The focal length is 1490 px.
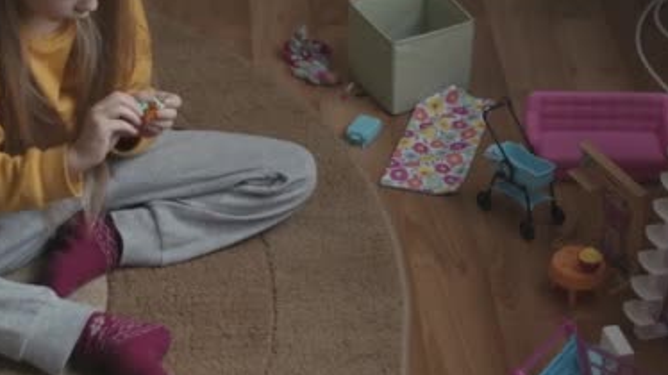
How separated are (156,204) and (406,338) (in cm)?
34

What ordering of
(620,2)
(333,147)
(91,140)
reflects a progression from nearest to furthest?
(91,140), (333,147), (620,2)

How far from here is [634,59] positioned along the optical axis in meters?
2.26

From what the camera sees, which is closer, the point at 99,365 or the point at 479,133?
the point at 99,365

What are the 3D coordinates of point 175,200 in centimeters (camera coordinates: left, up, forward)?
(19, -2, 180)

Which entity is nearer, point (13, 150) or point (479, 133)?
point (13, 150)

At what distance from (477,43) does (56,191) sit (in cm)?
89

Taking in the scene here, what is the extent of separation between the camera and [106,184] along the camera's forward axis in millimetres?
1725

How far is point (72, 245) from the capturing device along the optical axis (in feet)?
5.63

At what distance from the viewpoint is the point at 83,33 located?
1651mm

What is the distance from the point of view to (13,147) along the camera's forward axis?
1.65 metres

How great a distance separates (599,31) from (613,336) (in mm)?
800

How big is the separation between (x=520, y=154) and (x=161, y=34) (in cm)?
62

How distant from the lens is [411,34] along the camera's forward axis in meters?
2.27

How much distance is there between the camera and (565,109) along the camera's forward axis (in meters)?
2.05

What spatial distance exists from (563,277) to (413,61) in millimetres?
434

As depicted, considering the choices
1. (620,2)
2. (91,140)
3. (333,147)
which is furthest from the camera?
(620,2)

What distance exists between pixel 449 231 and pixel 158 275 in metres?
0.40

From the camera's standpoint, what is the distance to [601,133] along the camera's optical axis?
204 cm

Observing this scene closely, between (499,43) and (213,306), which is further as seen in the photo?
(499,43)

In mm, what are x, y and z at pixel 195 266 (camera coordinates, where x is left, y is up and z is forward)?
(165, -95, 1785)

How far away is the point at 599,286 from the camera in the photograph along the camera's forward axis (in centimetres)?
185

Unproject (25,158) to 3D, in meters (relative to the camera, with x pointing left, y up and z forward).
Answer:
(0.33, 0.03, 1.59)
